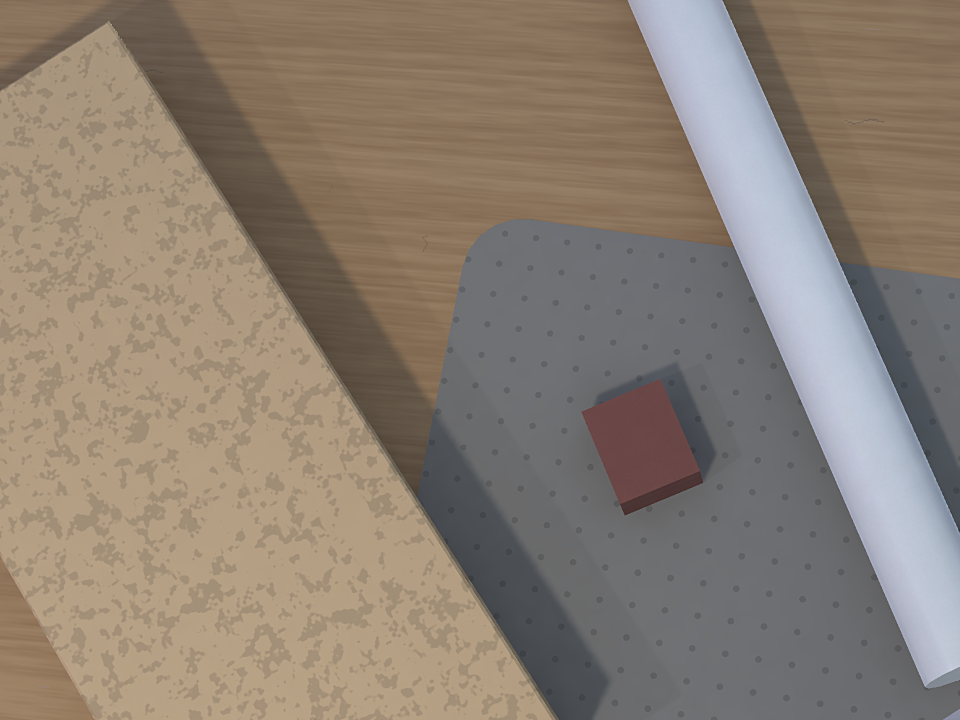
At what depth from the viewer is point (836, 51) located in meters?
0.79

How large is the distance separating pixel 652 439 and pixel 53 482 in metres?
0.16

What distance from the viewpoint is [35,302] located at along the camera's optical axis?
0.75 m

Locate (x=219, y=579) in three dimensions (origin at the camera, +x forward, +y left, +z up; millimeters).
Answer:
(725, 70, -59)

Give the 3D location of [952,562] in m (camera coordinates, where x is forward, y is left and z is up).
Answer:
(0.717, -0.125, -0.054)

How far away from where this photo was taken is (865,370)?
28.88 inches

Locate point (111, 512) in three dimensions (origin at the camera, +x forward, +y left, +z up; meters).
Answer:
(0.734, 0.100, -0.041)

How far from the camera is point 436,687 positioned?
709 millimetres

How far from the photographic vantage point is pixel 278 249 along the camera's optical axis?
0.79 meters

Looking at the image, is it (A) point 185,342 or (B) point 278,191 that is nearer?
(A) point 185,342

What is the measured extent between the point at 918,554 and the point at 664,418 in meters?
0.08

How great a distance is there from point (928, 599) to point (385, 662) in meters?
0.14

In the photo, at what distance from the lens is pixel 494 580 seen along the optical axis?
0.76 meters

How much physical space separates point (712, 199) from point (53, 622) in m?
0.22

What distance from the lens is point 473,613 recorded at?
0.71 metres

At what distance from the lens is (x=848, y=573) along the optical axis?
2.440ft

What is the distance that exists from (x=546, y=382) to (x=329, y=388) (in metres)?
0.07

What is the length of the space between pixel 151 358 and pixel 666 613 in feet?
0.52

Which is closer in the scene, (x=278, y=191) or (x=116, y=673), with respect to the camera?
(x=116, y=673)

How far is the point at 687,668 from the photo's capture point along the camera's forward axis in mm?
743
